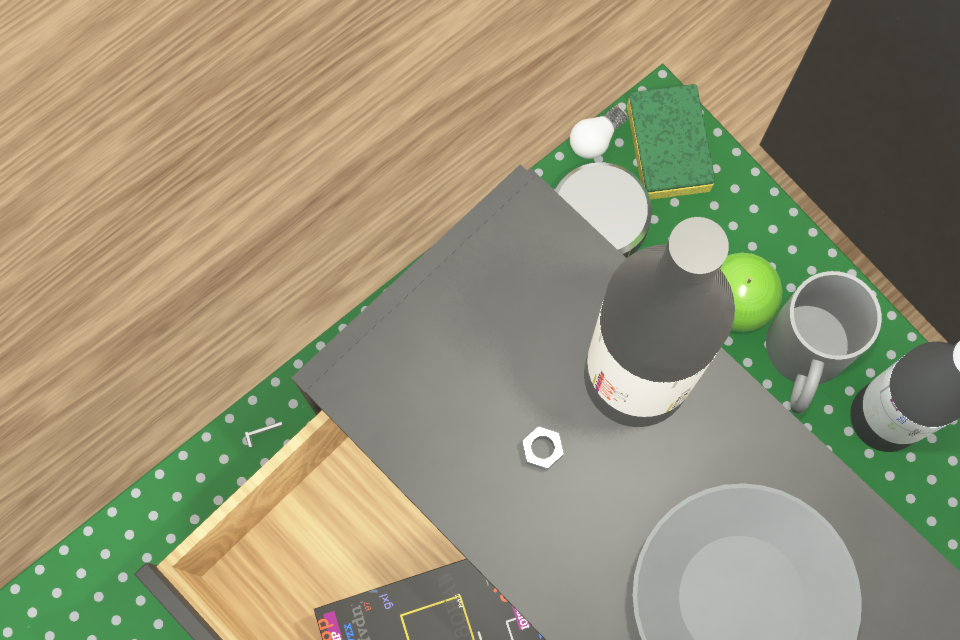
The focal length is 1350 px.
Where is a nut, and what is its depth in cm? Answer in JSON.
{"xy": [549, 437], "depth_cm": 94.5}
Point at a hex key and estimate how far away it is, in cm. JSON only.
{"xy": [259, 431], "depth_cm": 112.1}
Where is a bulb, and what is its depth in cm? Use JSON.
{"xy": [596, 133], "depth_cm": 115.4}
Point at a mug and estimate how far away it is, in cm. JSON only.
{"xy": [827, 326], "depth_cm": 113.9}
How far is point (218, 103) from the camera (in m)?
1.956
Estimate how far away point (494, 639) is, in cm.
102.3
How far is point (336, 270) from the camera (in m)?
1.890
